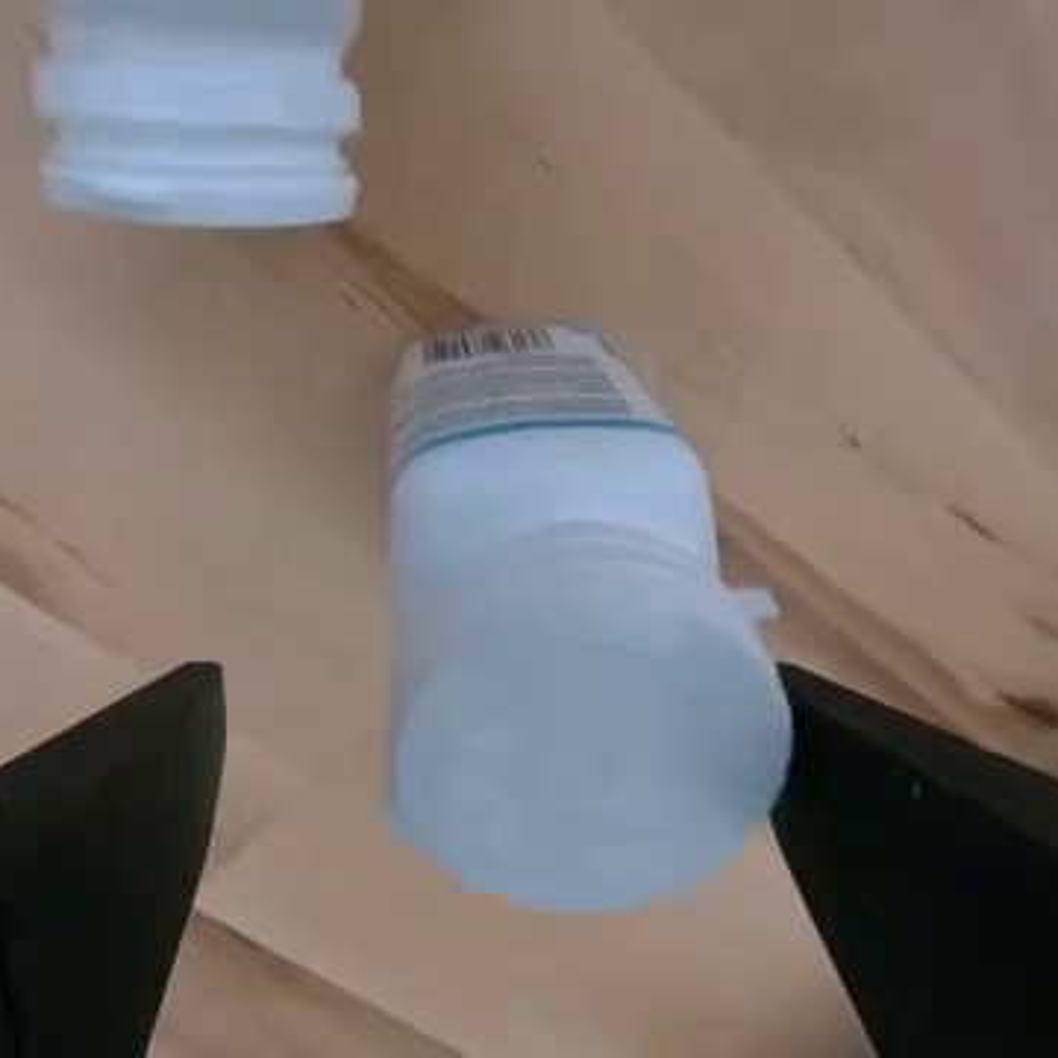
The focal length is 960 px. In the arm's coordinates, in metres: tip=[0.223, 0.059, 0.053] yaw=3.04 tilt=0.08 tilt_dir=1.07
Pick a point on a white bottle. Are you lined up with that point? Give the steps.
White bottle: at (577, 636)
Spot straight below the gripper: (497, 700)
Error right in the picture ≈ 0.005 m
Error up in the picture ≈ 0.019 m
Picture right, in the arm's axes = (cos(yaw), sin(yaw)) = (cos(3.04), sin(3.04)) = (-0.995, 0.101)
Picture up, in the arm's axes = (-sin(yaw), cos(yaw)) = (-0.101, -0.995)
Move = error right × picture right + error up × picture up = 0.005 × (-0.995, 0.101) + 0.019 × (-0.101, -0.995) = (-0.007, -0.018) m
Target = tip + move = (0.223, 0.059) + (-0.007, -0.018) = (0.216, 0.041) m
Length of the move = √((-0.007)² + (-0.018)²) = 0.019 m
Lined up (within 0.02 m)? 0.019 < 0.02, so yes
